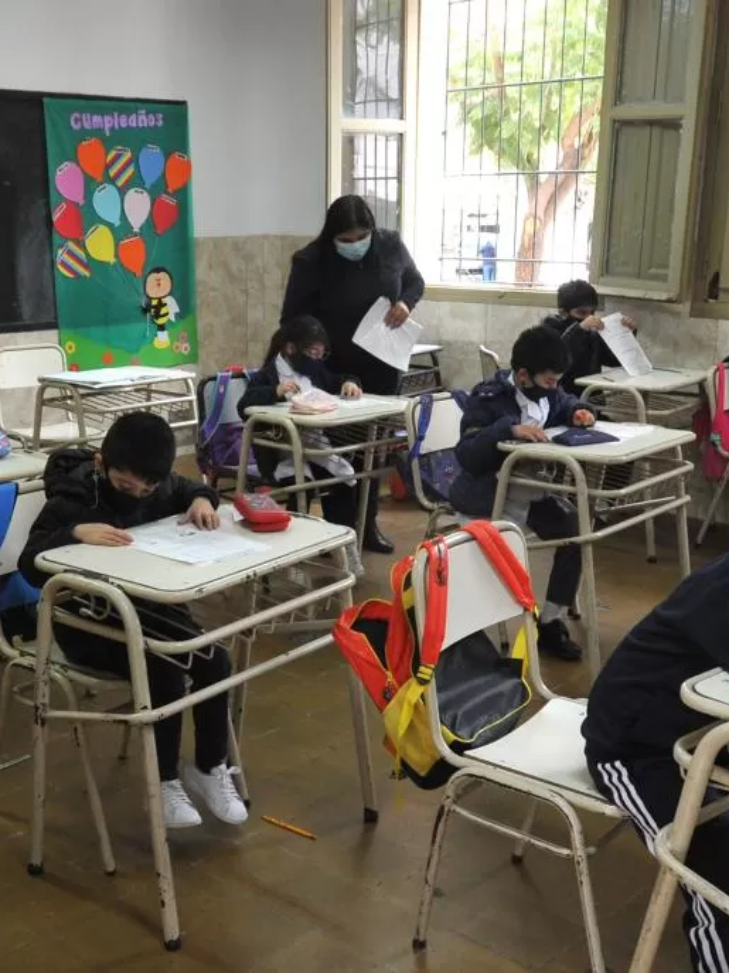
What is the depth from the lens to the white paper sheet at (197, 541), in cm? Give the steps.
Edges: (132, 530), (261, 550)
Real size parallel to the image plane ~ 28.6 cm
Size in pixels = sqrt((261 - 132)**2 + (550 - 530)**2) = 131 px
Focal length ~ 1060 px
Depth = focal length * real size / size in pixels = 1060 * 28.6 / 131 = 231.4 cm
